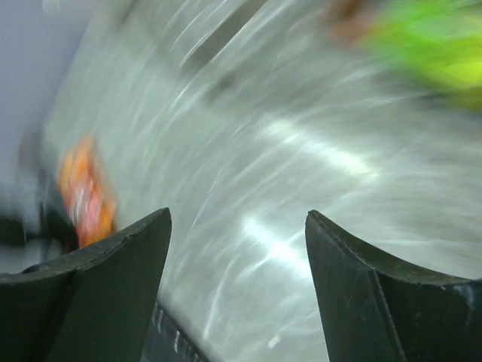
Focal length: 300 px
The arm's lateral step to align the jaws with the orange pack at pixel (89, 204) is 26.9 cm left.
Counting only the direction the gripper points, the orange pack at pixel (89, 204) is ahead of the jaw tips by 21.0 cm.
